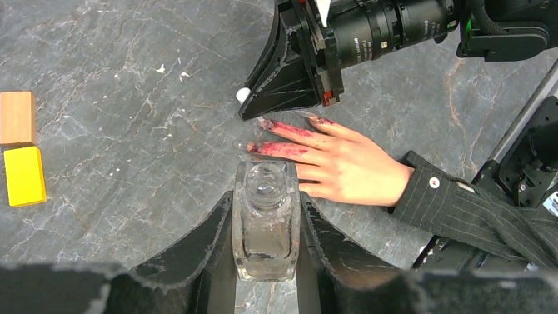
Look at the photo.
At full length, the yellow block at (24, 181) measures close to 2 in.
